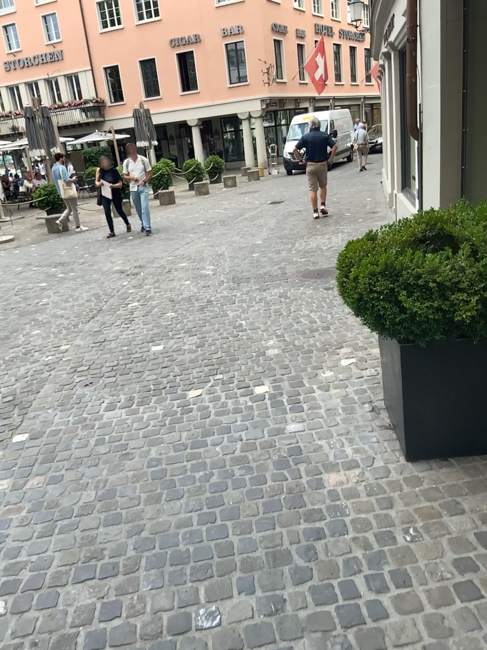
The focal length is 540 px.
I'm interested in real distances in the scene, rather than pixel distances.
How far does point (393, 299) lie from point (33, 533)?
1928 mm

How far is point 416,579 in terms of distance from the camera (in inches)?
75.6

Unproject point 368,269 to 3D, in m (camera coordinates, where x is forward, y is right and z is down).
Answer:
(2.39, 0.55, -0.22)

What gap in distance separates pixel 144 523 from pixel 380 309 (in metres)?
1.42

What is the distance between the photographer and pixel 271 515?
2371 mm

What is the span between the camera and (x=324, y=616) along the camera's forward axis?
1.82m

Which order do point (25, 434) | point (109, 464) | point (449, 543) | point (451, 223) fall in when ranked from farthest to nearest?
point (25, 434), point (109, 464), point (451, 223), point (449, 543)

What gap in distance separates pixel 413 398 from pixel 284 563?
929 mm

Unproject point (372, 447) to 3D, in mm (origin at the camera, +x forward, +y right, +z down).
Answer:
(2783, 671, 663)

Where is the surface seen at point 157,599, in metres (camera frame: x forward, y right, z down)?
(1.99, -0.31, 1.04)

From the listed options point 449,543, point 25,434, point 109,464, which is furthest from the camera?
point 25,434

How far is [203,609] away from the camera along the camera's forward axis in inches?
75.6

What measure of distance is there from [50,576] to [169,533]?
499 millimetres

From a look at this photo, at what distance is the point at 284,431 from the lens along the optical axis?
3062mm

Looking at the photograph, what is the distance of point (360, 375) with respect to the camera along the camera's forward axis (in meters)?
3.62

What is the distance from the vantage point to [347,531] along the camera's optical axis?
2.21 meters

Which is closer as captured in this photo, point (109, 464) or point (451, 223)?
point (451, 223)

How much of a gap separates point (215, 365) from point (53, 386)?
1265mm

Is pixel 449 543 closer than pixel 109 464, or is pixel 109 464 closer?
pixel 449 543

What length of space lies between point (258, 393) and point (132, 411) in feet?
2.77

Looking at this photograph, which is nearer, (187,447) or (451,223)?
(451,223)

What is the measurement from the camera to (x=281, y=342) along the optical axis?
4.38 m

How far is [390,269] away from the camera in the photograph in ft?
7.71
